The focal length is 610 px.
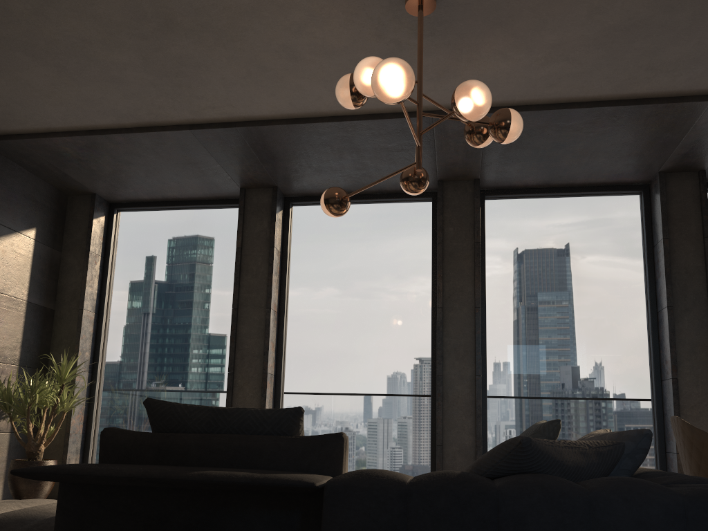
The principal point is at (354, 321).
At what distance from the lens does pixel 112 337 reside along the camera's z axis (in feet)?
20.4

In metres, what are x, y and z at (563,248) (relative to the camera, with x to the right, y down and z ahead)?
(1.93, -0.67, 5.64)

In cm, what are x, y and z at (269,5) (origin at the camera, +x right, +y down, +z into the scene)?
(-48, -179, 346)

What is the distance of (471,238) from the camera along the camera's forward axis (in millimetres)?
5522

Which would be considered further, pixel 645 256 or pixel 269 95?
pixel 645 256

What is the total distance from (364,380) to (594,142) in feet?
9.23

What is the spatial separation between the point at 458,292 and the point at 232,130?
235 centimetres

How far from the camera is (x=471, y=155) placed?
5133 mm

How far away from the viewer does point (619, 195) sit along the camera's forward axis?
5.64 m

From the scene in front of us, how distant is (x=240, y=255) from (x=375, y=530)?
4672 millimetres

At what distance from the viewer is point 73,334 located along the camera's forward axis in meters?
6.00

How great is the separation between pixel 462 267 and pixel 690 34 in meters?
2.46

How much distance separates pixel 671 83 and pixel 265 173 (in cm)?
332

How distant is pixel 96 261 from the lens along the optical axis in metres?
6.21

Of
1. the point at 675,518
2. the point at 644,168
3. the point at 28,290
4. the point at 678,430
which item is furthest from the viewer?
the point at 28,290

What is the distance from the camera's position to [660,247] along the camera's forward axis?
17.3 feet

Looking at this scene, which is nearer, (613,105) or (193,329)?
(613,105)

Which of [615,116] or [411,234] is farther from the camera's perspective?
[411,234]

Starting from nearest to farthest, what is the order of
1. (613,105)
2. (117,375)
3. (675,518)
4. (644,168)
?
(675,518) < (613,105) < (644,168) < (117,375)

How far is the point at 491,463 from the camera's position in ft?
5.43

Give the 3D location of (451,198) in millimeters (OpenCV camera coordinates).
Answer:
(894, -1136, 5622)

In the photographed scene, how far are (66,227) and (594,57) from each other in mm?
5100

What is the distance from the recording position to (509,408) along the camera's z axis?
546cm
